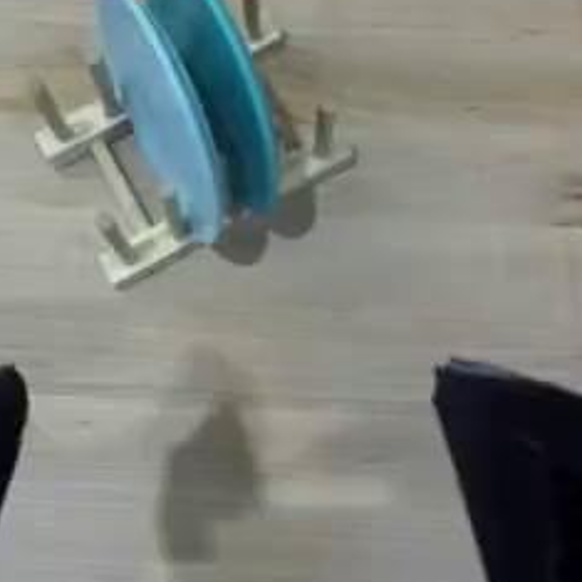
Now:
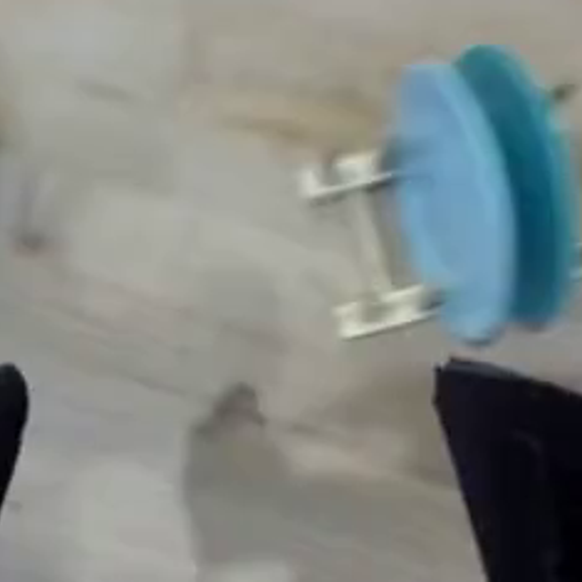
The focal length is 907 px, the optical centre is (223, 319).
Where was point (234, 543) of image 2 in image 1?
[54, 518]
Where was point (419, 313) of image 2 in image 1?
[179, 241]
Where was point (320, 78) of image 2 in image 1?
[40, 45]
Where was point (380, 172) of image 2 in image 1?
[114, 114]
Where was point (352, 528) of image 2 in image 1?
[168, 471]
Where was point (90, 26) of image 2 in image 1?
out of view
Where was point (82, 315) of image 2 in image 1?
out of view
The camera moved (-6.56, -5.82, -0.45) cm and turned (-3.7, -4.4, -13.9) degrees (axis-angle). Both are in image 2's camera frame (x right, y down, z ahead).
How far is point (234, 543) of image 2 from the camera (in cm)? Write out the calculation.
Same point in image 1: (54, 518)
Lens distortion: small
Corrected for the turn = (54, 518) rotated by (3.7, 4.4, 13.9) degrees = (91, 419)
Disparity in x = 91 - 234 = -143 px
Pixels from centre = 91 - 223 = -132 px
Depth = (focal length × move right - pixels from centre × move ahead) / disparity = (907 × (-6.56) - (-132) × (-0.45)) / (-143) = (-5949.92 - 59.4) / (-143) = -6009.32 / (-143) = 42.0 cm
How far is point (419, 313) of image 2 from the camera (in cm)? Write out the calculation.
Same point in image 1: (179, 241)
Lens distortion: small
Corrected for the turn = (179, 241) rotated by (3.7, 4.4, 13.9) degrees = (275, 182)
Disparity in x = 275 - 419 = -144 px
Pixels from centre = 275 - 223 = 52 px
Depth = (focal length × move right - pixels from centre × move ahead) / disparity = (907 × (-6.56) - 52 × (-0.45)) / (-144) = (-5949.92 - (-23.4)) / (-144) = -5926.52 / (-144) = 41.2 cm
